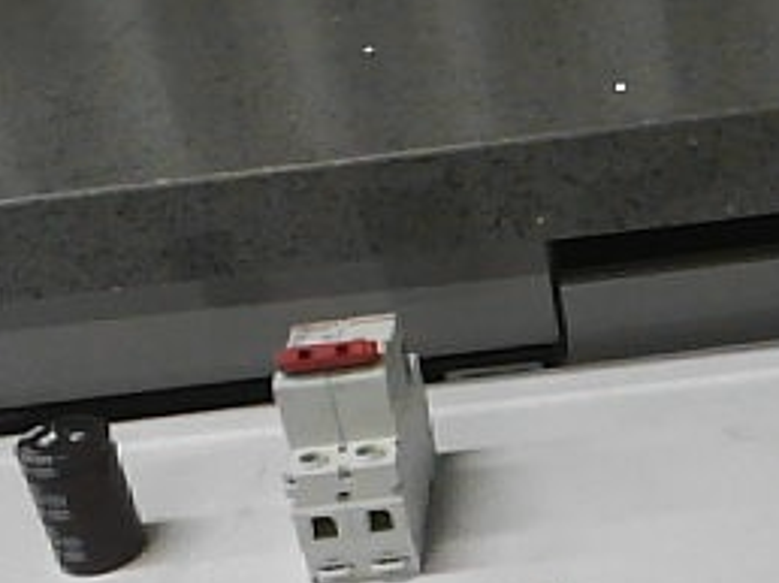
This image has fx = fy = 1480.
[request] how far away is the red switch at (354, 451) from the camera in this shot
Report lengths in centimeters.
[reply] The depth is 45.7 centimeters.
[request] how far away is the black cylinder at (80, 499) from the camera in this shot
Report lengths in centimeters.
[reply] The depth is 48.4 centimeters.
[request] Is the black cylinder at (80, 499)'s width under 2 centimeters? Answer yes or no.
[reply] no
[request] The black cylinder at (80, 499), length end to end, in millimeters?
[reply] Maybe 54 millimeters.
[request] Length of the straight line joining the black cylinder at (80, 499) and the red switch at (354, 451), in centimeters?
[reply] Estimated: 9.8 centimeters.
